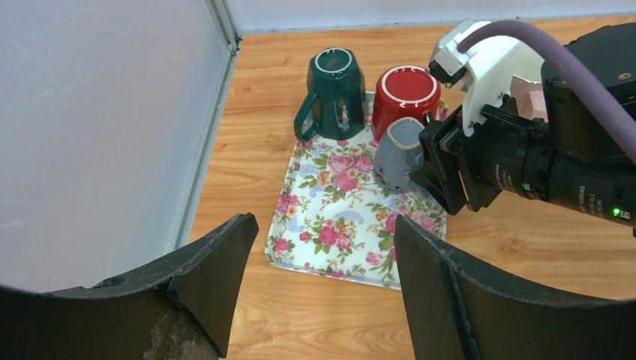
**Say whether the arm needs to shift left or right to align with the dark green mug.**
right

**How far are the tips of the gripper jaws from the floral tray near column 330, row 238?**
about 26.8 centimeters

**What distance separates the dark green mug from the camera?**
about 43.0 centimeters

